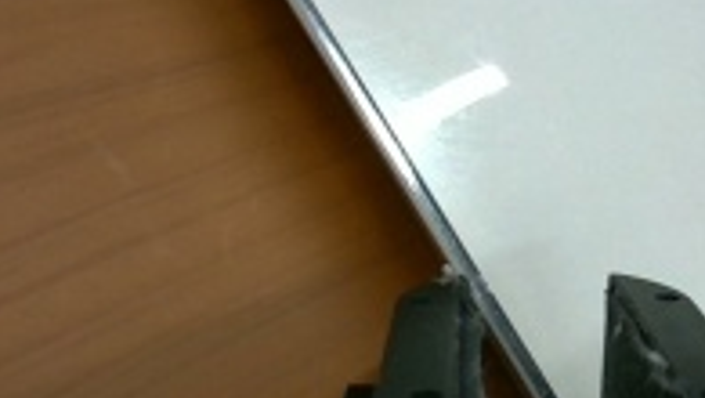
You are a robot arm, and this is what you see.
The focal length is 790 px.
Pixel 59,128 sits 12.2 centimeters from the camera.
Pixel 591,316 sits 12.5 centimeters from the camera.
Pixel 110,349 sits 10.9 centimeters from the camera.
